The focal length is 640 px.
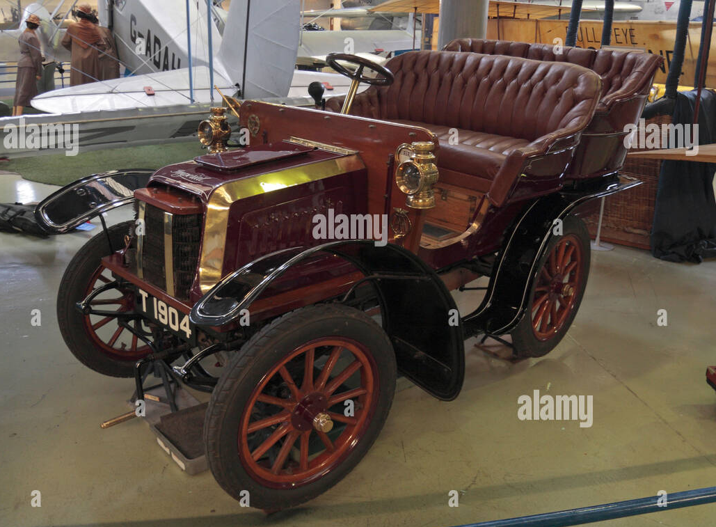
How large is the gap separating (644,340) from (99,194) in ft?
10.5

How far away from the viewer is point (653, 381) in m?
3.45

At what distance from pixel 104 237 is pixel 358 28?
22253mm

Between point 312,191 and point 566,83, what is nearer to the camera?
point 312,191

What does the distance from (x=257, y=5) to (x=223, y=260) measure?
18.1 feet

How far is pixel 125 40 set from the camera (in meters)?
10.2

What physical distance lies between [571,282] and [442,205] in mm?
916

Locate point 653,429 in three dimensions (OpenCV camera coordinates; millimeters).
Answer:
(1380, 777, 3008)

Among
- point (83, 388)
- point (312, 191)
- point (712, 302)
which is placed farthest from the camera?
point (712, 302)

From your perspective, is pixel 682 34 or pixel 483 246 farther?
pixel 682 34

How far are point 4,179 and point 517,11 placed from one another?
8.58m

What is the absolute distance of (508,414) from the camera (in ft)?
10.2

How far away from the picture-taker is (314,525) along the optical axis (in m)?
2.34

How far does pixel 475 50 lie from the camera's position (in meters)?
4.84

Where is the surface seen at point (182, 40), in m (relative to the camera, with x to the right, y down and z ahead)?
(-2.42, -3.08, 8.79)

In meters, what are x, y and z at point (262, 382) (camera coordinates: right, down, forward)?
(-0.32, 0.40, 2.15)

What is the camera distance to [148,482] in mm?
2529

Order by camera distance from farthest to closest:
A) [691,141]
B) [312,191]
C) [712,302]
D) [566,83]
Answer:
1. [691,141]
2. [712,302]
3. [566,83]
4. [312,191]

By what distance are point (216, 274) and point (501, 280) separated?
1539 mm

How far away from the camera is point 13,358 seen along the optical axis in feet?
11.3

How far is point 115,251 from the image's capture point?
2.97m

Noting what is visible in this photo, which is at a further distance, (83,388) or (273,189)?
(83,388)

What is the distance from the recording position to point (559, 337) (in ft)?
12.2
